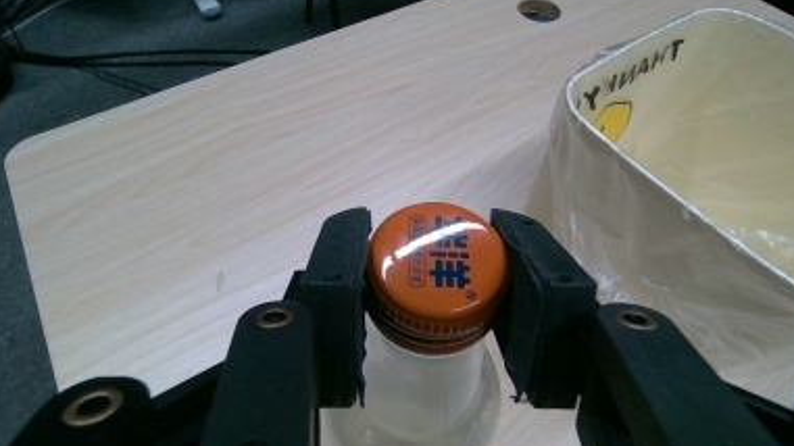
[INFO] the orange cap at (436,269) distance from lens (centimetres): 9
